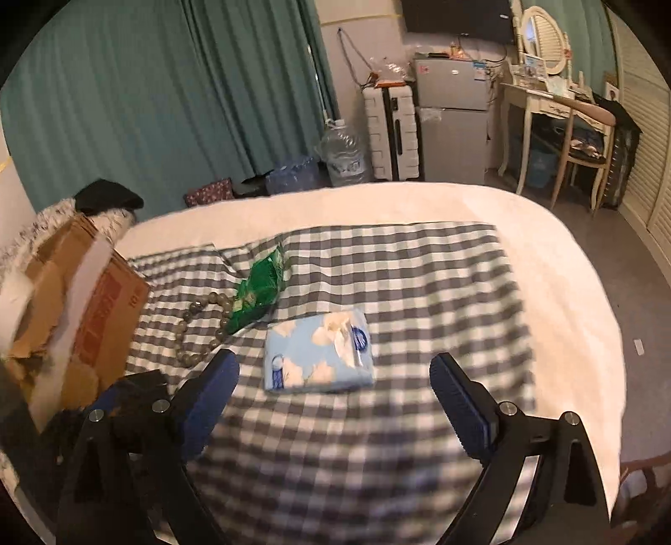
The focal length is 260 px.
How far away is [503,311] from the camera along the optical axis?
16.2 centimetres

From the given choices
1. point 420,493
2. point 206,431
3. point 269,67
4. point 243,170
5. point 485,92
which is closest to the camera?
point 206,431

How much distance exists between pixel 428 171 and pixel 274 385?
1.500 m

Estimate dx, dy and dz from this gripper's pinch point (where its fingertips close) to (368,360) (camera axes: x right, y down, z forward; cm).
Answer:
(1.9, 1.4, 2.8)

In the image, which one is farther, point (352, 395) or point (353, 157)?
point (353, 157)

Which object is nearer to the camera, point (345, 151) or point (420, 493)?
point (420, 493)

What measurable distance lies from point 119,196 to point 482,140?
64.33 inches

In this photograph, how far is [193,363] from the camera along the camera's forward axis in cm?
20.1

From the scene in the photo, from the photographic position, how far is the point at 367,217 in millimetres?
275

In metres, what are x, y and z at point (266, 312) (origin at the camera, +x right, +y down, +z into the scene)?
(-0.060, 0.027, 0.220)

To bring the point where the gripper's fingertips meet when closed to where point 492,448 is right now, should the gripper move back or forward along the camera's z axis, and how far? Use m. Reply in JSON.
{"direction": "back", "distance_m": 0.074}

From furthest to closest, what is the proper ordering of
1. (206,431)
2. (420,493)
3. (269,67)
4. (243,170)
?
(243,170)
(269,67)
(420,493)
(206,431)

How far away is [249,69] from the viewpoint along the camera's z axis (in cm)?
134.8

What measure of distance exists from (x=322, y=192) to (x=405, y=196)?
0.374ft

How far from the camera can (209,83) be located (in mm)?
1363

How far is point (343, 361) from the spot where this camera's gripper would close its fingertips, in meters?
0.029

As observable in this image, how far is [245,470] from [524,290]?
0.249 metres

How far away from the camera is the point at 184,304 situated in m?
0.245

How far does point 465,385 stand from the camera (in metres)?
0.079

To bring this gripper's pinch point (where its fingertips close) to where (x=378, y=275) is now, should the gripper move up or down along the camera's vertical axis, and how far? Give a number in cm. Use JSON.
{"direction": "up", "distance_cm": 4.2}

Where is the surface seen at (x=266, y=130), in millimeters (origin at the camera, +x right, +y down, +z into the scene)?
(-541, -1183, 1734)

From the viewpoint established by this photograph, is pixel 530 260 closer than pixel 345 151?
Yes

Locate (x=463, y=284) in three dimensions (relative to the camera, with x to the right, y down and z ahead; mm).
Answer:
(100, 2, 186)

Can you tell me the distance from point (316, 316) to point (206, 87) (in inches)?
83.81

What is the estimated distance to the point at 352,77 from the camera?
1308 millimetres

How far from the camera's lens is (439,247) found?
0.212m

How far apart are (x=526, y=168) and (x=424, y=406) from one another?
1.608 metres
